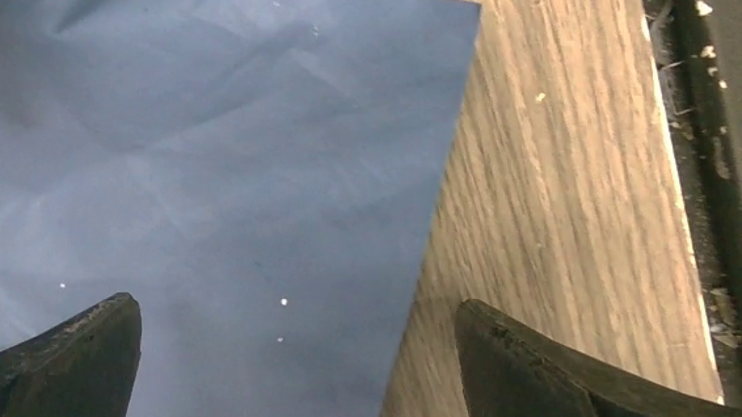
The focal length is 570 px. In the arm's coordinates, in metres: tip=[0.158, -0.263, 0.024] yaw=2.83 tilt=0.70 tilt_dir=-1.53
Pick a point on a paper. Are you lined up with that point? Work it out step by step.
Paper: pixel (201, 172)
Going straight down, the gripper lands at: (310, 293)
Offset right in the picture ≈ -0.032 m
Offset up in the picture ≈ 0.034 m
Picture right, in the arm's axes = (cos(yaw), sin(yaw)) = (cos(2.83), sin(2.83)) = (-0.952, 0.307)
Picture up, in the arm's axes = (-sin(yaw), cos(yaw)) = (-0.307, -0.952)
Move = offset right × picture right + offset up × picture up = -0.032 × (-0.952, 0.307) + 0.034 × (-0.307, -0.952) = (0.020, -0.042) m
Goal = tip + move = (0.158, -0.263) + (0.020, -0.042) = (0.178, -0.305) m
Length of the move = √(0.020² + (-0.042)²) = 0.047 m
Lined up (within 0.02 m)? 0.047 ≥ 0.02, so no
